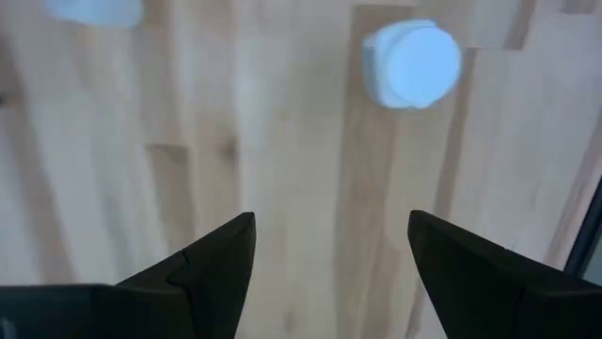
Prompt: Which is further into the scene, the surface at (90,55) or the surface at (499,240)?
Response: surface at (499,240)

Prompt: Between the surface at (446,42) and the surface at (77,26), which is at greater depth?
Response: surface at (77,26)

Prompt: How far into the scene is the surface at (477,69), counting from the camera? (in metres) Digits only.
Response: 0.24

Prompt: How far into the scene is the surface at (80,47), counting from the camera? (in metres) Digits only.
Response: 0.24

